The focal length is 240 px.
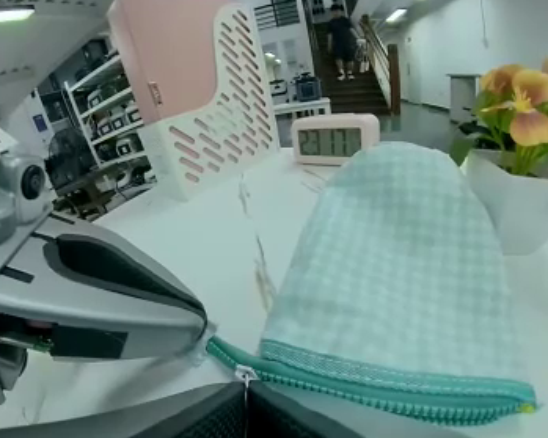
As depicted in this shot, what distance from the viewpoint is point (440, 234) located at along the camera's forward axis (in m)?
0.135

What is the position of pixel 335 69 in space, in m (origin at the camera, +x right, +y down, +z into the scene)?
(1.155, -2.790, 4.178)

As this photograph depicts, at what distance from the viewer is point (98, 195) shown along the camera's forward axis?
2587mm

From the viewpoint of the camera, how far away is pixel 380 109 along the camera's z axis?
420.5cm

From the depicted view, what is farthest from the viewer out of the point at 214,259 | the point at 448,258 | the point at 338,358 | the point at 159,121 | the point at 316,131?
the point at 316,131

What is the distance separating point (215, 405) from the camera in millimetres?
68

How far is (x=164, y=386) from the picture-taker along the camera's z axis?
10.2 cm

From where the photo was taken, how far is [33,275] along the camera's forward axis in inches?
2.63

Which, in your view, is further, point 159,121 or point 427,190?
point 159,121

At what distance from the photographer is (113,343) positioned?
3.06 inches

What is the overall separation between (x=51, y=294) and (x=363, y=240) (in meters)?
0.167

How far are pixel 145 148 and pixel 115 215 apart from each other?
13.8 centimetres

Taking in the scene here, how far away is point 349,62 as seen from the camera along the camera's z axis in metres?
4.084

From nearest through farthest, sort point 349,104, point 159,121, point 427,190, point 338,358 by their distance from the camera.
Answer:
point 338,358 → point 427,190 → point 159,121 → point 349,104

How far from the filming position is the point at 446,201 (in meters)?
0.141

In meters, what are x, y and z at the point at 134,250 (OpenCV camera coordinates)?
(-0.084, 0.017, 0.128)

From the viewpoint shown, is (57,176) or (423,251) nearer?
(423,251)

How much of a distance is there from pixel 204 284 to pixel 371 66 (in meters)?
5.178

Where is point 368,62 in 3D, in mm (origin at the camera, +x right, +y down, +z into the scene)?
(1746, -2927, 4026)

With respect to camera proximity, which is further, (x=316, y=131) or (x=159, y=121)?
(x=316, y=131)

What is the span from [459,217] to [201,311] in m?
0.168

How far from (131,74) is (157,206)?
0.211 m
